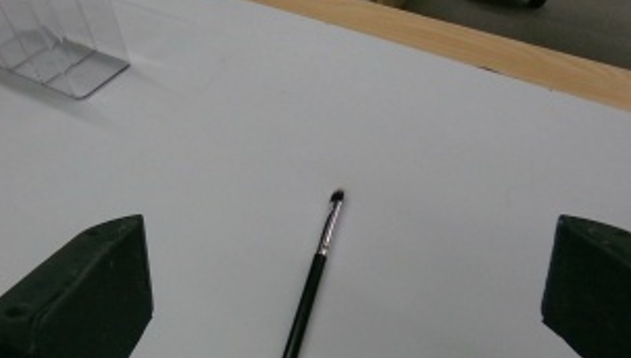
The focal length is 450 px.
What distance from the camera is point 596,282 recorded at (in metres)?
0.08

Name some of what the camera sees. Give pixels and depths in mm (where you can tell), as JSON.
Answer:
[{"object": "silver ferrule", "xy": [327, 232], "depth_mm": 265}, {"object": "clear three-compartment organizer", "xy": [30, 19]}]

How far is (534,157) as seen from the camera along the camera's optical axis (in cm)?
31.3

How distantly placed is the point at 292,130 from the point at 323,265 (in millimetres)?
117

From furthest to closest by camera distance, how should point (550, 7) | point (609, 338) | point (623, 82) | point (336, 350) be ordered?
point (550, 7), point (623, 82), point (336, 350), point (609, 338)

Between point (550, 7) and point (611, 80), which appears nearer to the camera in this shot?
point (611, 80)

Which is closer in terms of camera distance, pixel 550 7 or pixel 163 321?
pixel 163 321

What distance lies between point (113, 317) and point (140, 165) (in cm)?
24.2

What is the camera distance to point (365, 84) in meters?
0.37

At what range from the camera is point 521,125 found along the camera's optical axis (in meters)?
0.34

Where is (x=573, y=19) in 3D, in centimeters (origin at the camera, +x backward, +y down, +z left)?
(-164.9, -56.2, -91.3)

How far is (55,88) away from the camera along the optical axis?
13.97 inches

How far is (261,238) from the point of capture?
263 mm

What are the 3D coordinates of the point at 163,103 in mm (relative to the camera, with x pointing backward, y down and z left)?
(-348, -58, 117)

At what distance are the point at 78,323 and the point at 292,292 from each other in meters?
0.18

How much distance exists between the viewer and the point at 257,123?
33.3cm

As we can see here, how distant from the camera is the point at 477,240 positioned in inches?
10.40

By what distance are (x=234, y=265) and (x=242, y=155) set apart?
0.09 metres
